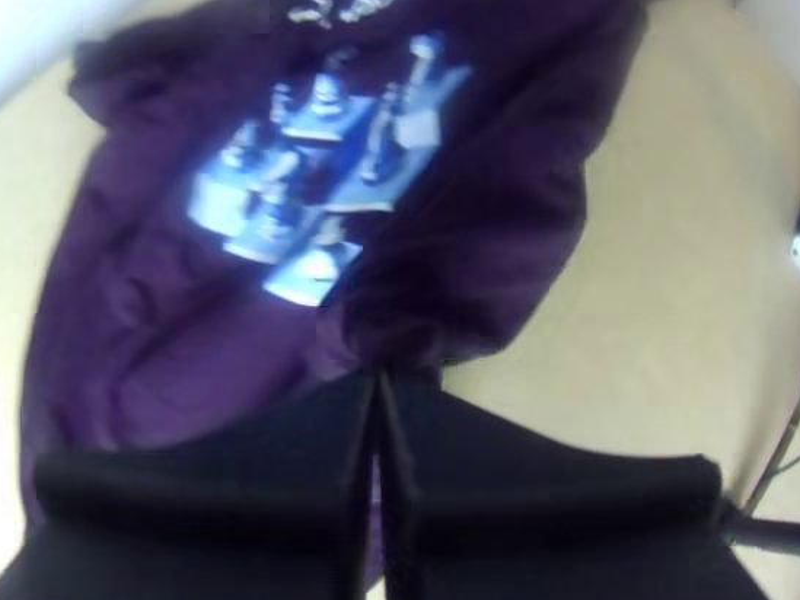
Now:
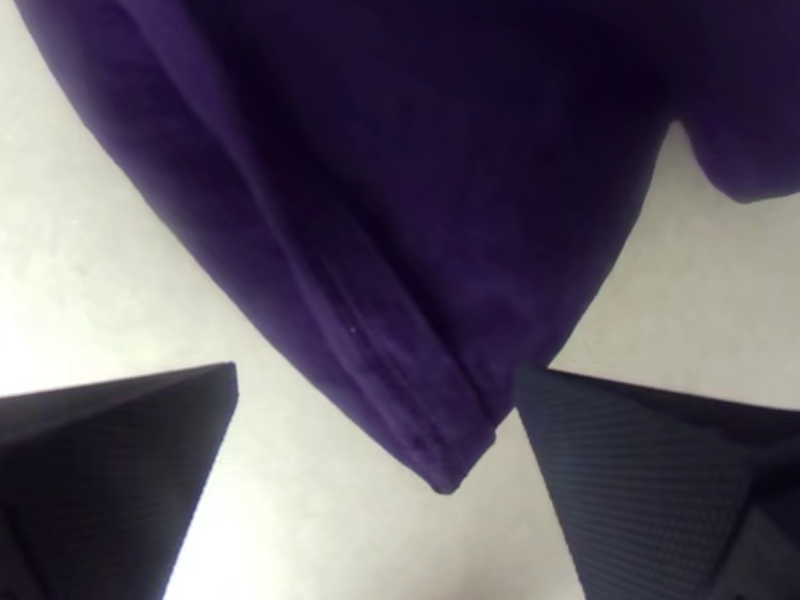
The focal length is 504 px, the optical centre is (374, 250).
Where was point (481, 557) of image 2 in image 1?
out of view
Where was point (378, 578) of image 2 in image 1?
out of view
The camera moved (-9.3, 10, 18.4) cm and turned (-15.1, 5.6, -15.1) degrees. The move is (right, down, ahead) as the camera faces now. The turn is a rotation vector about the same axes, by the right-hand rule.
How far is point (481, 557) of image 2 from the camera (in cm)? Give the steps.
Match in image 1: out of view, so can't triangulate
Depth: about 16.2 cm
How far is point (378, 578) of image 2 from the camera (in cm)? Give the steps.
Match in image 1: out of view, so can't triangulate
Depth: about 15.2 cm
